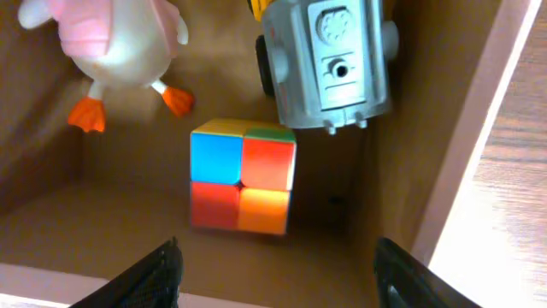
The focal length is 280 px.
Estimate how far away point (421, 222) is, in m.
0.09
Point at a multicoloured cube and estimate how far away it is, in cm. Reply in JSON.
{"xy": [244, 150], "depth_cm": 13.2}
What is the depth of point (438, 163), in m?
0.09
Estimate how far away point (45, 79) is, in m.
0.15
